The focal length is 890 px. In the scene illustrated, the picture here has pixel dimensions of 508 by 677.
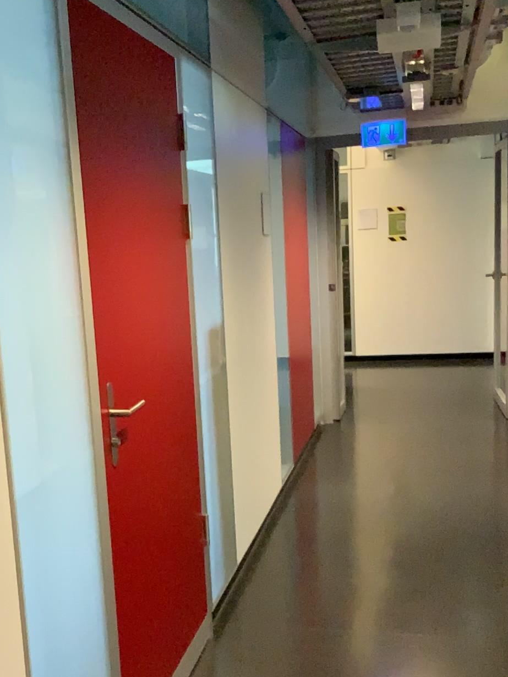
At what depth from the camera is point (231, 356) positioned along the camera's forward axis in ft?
12.7

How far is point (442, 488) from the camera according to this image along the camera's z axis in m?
5.01

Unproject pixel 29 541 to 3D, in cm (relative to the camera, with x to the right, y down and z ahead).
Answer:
(-47, 43, 181)

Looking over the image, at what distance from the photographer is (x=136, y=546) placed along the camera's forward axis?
8.26 feet

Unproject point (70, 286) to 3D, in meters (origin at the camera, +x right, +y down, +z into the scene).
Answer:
(-0.42, -0.12, 2.00)

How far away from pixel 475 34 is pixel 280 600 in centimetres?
246

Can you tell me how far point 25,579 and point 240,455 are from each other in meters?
2.24

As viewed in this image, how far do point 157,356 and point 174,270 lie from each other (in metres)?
0.36

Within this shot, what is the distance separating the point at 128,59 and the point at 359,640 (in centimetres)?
215

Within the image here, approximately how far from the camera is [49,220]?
1930 mm

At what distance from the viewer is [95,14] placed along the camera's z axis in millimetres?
2329

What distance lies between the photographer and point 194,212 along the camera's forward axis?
11.0ft

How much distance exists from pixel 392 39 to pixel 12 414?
97.1 inches

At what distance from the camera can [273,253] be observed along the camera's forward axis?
4978 mm

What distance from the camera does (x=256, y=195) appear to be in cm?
448

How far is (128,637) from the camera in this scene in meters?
2.40

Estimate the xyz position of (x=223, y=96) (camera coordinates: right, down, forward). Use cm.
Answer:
(-13, -100, 372)
